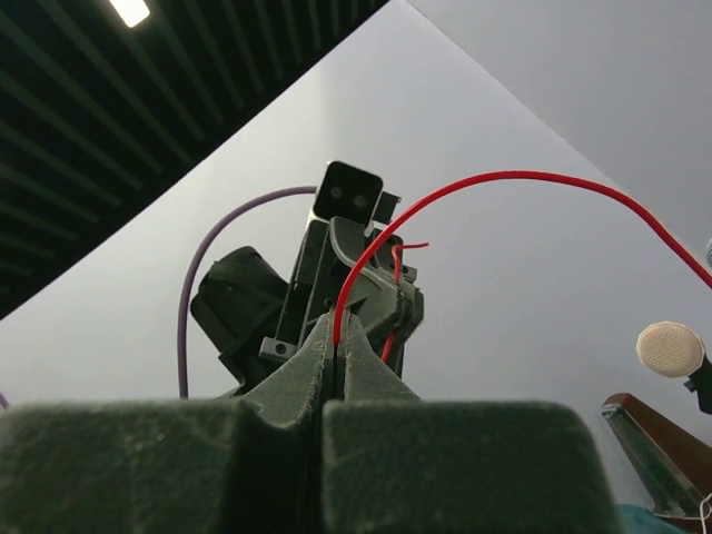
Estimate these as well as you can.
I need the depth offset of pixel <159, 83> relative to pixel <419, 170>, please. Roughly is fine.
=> 5ft
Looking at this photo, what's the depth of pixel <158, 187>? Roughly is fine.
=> 9ft
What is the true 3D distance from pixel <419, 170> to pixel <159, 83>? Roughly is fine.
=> 6ft
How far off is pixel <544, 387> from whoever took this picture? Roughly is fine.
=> 2ft
